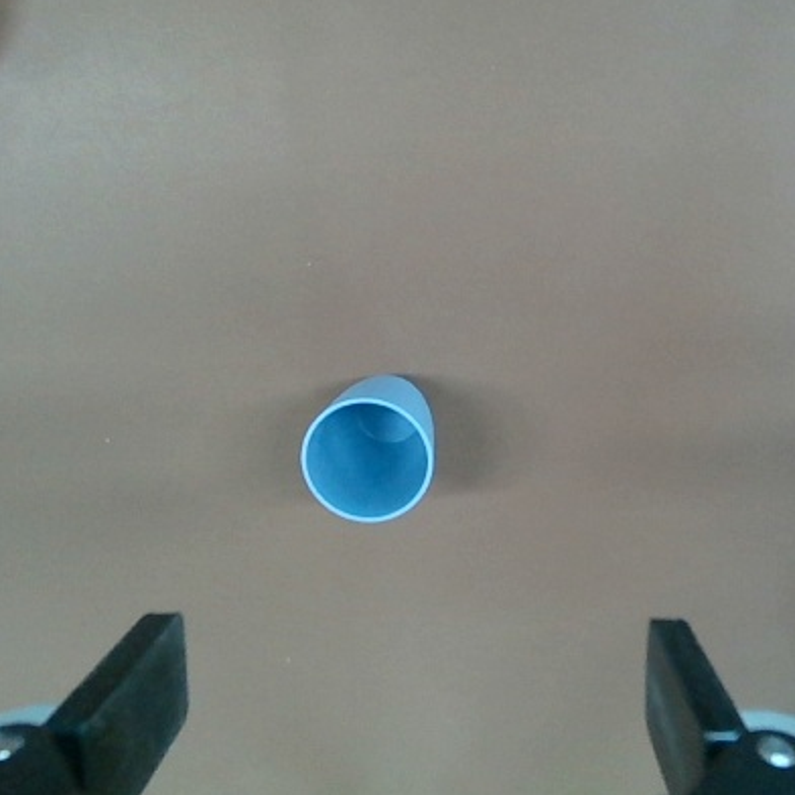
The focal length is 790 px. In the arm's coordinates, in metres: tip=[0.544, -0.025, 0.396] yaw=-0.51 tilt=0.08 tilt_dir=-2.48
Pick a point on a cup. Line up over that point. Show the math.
Cup: pixel (370, 449)
Where the gripper would land: (472, 329)
Offset right in the picture ~ -0.074 m
Offset up in the picture ~ -0.084 m
Picture right, in the arm's axes = (cos(yaw), sin(yaw)) = (cos(-0.51), sin(-0.51)) = (0.873, -0.488)
Picture up, in the arm's axes = (-sin(yaw), cos(yaw)) = (0.488, 0.873)
Move = offset right * picture right + offset up * picture up = -0.074 * (0.873, -0.488) + (-0.084) * (0.488, 0.873) = (-0.106, -0.037) m
New position = tip + move = (0.544, -0.025) + (-0.106, -0.037) = (0.438, -0.062) m
Length of the move = sqrt((-0.106)**2 + (-0.037)**2) = 0.112 m
Lined up already (within 0.02 m)? 0.112 >= 0.02, so no
